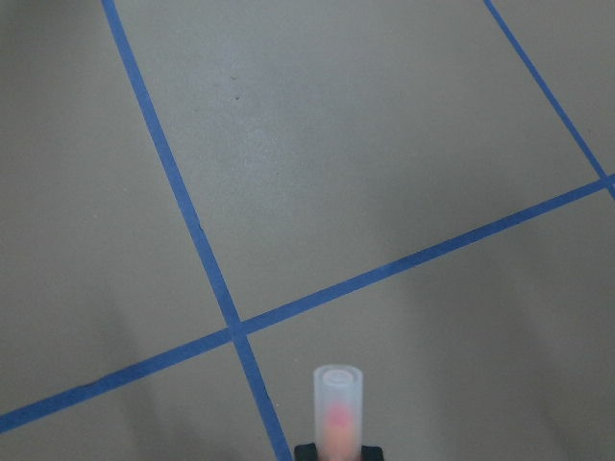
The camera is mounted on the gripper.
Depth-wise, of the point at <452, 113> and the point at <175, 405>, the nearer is the point at <175, 405>.
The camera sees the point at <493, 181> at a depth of 415 mm.
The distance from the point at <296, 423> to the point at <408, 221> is 184 mm.
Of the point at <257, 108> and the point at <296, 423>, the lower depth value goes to the point at <296, 423>.
